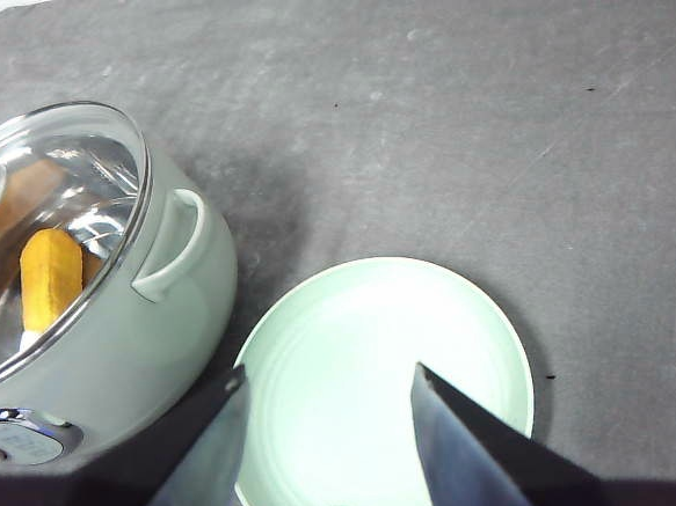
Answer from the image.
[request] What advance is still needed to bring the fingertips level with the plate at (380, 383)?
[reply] It's 18.5 centimetres.
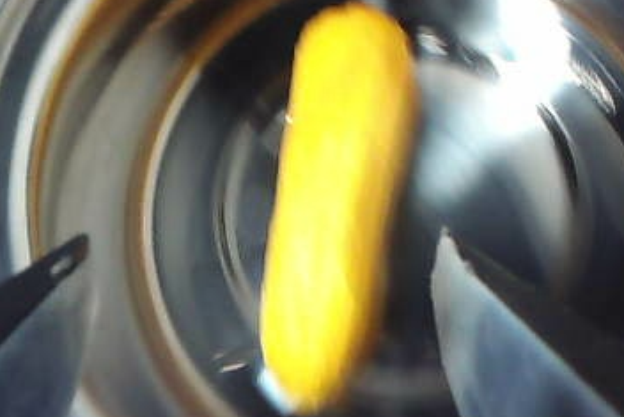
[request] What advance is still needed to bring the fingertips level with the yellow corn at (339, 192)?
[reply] It's 11.3 centimetres.
